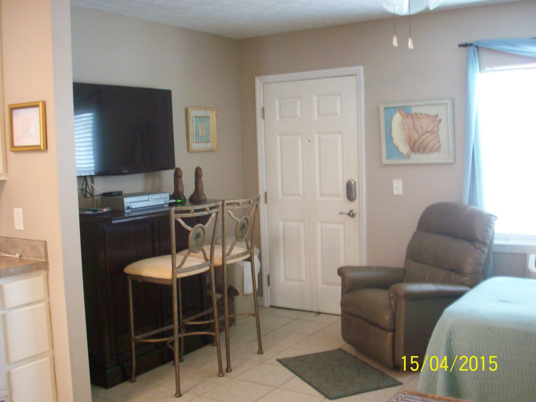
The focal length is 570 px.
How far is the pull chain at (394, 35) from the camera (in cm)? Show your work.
Edge pixels: (394, 5), (394, 46)
Physical size ~ 18.4 cm
Size in pixels = 46 - 5 = 41 px
Distance from the camera = focal length * physical size / size in pixels = 570 * 18.4 / 41 = 255.8 cm
